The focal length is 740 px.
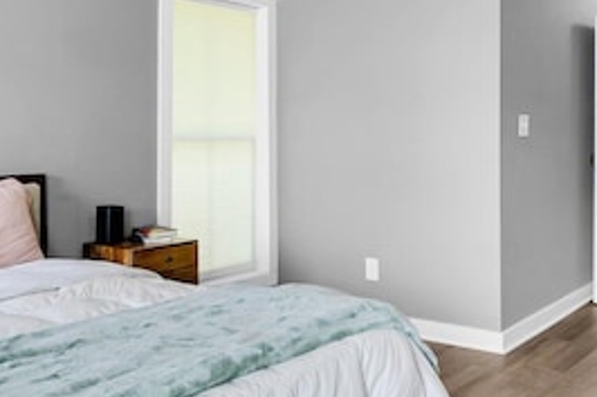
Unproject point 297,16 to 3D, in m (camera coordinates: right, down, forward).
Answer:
(-0.01, -1.24, 4.95)

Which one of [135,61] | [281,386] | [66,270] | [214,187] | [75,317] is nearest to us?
[281,386]

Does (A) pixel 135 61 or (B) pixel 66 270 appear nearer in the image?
(B) pixel 66 270

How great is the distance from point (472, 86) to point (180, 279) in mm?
1969

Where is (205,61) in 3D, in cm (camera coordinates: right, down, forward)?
(-61, -90, 480)

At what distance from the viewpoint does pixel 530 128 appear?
15.0 ft

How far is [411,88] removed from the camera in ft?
14.7

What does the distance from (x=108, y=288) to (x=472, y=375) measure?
6.93 feet

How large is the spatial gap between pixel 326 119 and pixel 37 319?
9.36 ft

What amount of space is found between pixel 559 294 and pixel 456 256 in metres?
1.09

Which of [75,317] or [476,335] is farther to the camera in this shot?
[476,335]

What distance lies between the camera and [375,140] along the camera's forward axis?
4683 mm

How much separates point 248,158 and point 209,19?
38.7 inches

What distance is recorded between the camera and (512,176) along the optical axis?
4.36 metres

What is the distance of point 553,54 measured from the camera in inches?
191

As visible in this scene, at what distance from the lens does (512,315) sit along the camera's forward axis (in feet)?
14.7

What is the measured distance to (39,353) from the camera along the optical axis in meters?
1.99

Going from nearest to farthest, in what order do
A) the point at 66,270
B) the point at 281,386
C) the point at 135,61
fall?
1. the point at 281,386
2. the point at 66,270
3. the point at 135,61

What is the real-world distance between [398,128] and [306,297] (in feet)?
7.25

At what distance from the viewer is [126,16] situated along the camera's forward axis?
4.10 metres

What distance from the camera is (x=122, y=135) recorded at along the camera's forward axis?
4152 millimetres

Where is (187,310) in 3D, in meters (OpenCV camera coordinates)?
(-0.35, 0.35, 2.42)
